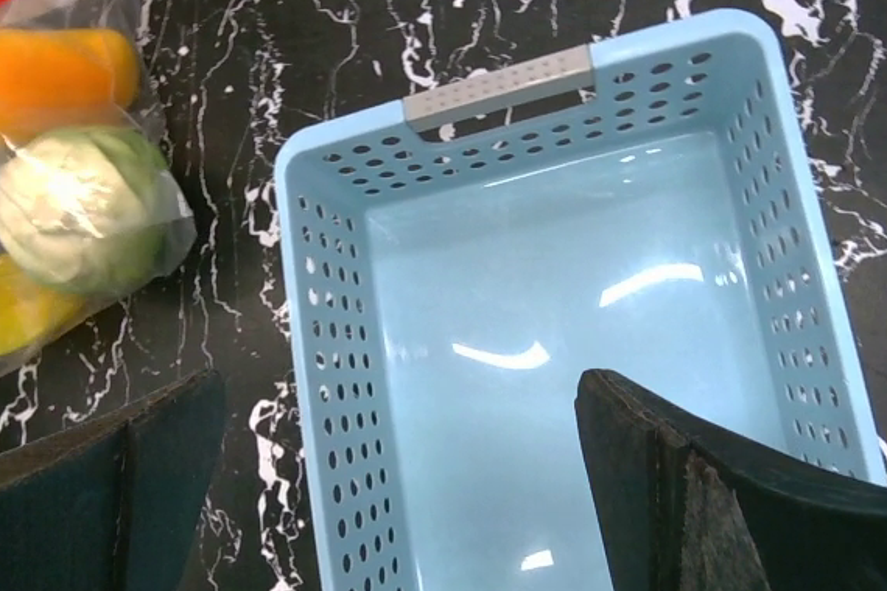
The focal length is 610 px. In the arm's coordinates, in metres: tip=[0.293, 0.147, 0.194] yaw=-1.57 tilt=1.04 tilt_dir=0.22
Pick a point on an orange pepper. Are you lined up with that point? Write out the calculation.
Orange pepper: pixel (38, 81)
Spot straight below the gripper: (526, 384)
Gap right in the picture ≈ -0.242 m
Gap up in the picture ≈ 0.160 m
Picture right, in the arm's axes = (cos(yaw), sin(yaw)) = (cos(-1.57), sin(-1.57)) = (0.001, -1.000)
Picture up, in the arm's axes = (-sin(yaw), cos(yaw)) = (1.000, 0.001)
Move = gap right × picture right + gap up × picture up = -0.242 × (0.001, -1.000) + 0.160 × (1.000, 0.001) = (0.160, 0.242) m
Goal = tip + move = (0.293, 0.147) + (0.160, 0.242) = (0.453, 0.389) m
Length of the move = √(0.160² + 0.242²) = 0.290 m
Lined up (within 0.02 m)? 0.290 ≥ 0.02, so no
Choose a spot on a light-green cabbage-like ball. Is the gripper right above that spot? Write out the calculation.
Light-green cabbage-like ball: pixel (69, 206)
Spot straight below the gripper: (526, 384)
Gap right in the picture ≈ -0.214 m
Gap up in the picture ≈ 0.089 m
Picture right, in the arm's axes = (cos(yaw), sin(yaw)) = (cos(-1.57), sin(-1.57)) = (0.001, -1.000)
Picture up, in the arm's axes = (-sin(yaw), cos(yaw)) = (1.000, 0.001)
Move = gap right × picture right + gap up × picture up = -0.214 × (0.001, -1.000) + 0.089 × (1.000, 0.001) = (0.089, 0.214) m
Goal = tip + move = (0.293, 0.147) + (0.089, 0.214) = (0.382, 0.361) m
Length of the move = √(0.089² + 0.214²) = 0.232 m
Lined up (within 0.02 m)? 0.232 ≥ 0.02, so no
